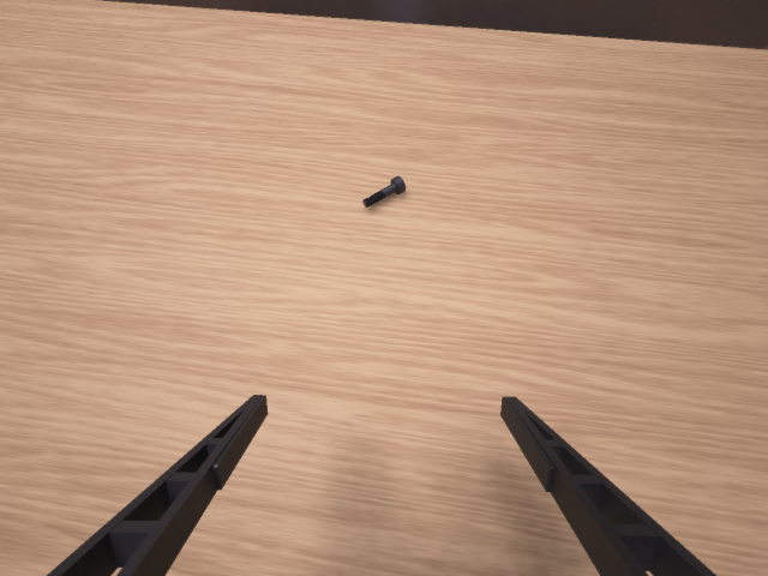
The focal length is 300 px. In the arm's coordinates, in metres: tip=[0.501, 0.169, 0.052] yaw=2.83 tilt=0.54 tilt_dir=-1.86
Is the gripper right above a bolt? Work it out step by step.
Bolt: pixel (387, 192)
Going straight down, the gripper lands at: (386, 397)
Error right in the picture ≈ 0.001 m
Error up in the picture ≈ 0.175 m
Picture right, in the arm's axes = (cos(yaw), sin(yaw)) = (cos(2.83), sin(2.83)) = (-0.952, 0.307)
Picture up, in the arm's axes = (-sin(yaw), cos(yaw)) = (-0.307, -0.952)
Move = error right * picture right + error up * picture up = 0.001 * (-0.952, 0.307) + 0.175 * (-0.307, -0.952) = (-0.055, -0.166) m
Target = tip + move = (0.501, 0.169) + (-0.055, -0.166) = (0.446, 0.003) m
Distance to move = sqrt((-0.055)^2 + (-0.166)^2) = 0.175 m
Lined up (within 0.02 m)? 0.175 >= 0.02, so no
